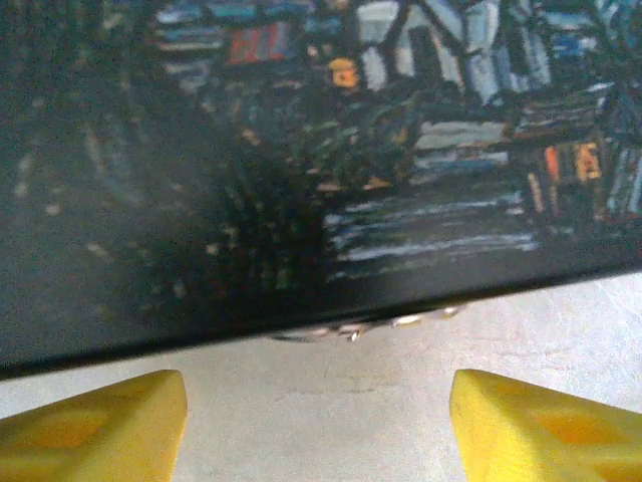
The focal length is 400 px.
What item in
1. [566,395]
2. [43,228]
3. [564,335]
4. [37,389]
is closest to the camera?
[43,228]

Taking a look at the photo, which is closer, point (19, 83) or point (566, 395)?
point (19, 83)

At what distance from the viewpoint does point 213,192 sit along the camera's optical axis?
4.1cm

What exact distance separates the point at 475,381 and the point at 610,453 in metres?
0.03

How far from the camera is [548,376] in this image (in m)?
0.14

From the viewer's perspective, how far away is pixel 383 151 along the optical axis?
1.75 inches

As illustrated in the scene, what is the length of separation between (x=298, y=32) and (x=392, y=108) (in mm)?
14

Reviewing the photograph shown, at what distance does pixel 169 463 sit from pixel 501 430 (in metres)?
0.07

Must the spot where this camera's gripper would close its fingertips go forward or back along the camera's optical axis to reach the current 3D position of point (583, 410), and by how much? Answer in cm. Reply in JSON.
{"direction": "back", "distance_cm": 2.3}

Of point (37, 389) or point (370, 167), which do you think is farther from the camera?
point (37, 389)

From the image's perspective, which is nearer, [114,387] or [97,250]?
[97,250]

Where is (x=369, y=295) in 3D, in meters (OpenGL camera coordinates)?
(0.006, -0.006, -0.043)

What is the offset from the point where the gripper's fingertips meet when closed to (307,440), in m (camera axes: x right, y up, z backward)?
(-0.003, -0.027, -0.031)

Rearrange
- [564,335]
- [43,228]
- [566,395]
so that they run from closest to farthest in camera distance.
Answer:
[43,228] → [566,395] → [564,335]

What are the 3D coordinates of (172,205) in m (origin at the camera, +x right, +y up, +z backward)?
(-0.015, 0.004, -0.041)

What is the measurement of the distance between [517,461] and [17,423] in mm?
85

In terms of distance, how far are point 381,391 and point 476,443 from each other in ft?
0.17

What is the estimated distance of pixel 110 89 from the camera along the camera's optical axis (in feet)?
0.13

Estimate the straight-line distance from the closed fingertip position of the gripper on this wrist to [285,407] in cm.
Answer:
3.7

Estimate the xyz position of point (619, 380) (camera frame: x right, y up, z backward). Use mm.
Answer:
(110, -50, -141)

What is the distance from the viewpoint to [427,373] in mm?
131

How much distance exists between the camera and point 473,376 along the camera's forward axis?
0.273 feet

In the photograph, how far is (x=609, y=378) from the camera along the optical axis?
14.0 centimetres

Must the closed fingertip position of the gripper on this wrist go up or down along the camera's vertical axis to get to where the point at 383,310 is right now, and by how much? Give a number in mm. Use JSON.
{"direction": "up", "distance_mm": 28}

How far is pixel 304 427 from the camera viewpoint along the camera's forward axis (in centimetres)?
12.4

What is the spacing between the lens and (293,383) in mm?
125

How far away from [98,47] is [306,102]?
0.02 meters
